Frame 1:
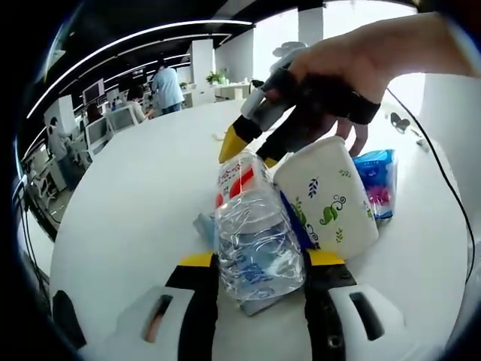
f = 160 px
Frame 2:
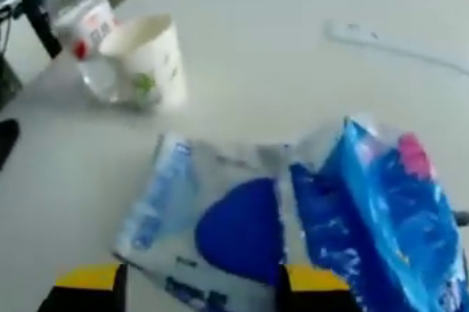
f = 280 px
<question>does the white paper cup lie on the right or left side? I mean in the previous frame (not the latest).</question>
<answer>right</answer>
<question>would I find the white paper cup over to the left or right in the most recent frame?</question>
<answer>left</answer>
